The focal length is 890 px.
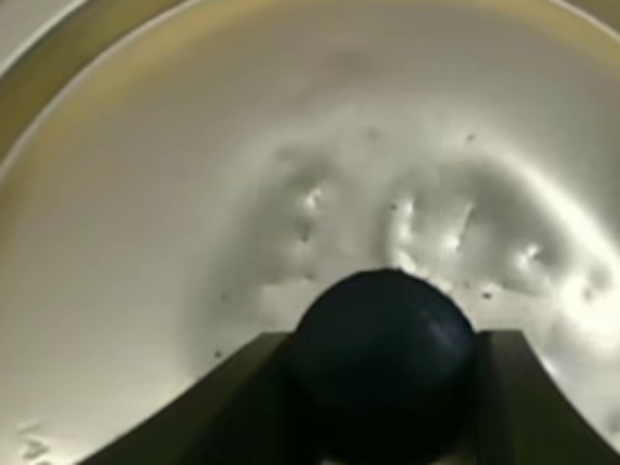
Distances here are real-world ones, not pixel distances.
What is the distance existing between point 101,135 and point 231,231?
2.6cm

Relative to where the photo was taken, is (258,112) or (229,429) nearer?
(229,429)

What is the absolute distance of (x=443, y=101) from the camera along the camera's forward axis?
140 mm

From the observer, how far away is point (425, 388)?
11.8 cm

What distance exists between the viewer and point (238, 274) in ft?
0.470

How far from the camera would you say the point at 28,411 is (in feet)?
0.476

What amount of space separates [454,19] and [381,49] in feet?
0.043

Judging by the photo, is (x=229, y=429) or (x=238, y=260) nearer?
(x=229, y=429)

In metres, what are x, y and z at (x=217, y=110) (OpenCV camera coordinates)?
(-0.014, -0.019, 0.145)

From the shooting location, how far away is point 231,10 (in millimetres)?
146

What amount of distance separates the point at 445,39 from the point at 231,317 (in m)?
0.055

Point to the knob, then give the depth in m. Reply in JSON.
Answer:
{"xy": [388, 333], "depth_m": 0.120}

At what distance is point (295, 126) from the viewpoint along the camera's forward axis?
143 millimetres

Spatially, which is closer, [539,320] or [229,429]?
[229,429]

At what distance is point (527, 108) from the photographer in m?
0.139

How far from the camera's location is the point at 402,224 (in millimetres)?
140

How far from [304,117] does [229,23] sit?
0.065ft

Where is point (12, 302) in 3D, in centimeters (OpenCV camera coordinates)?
(-4.4, 1.0, 14.7)
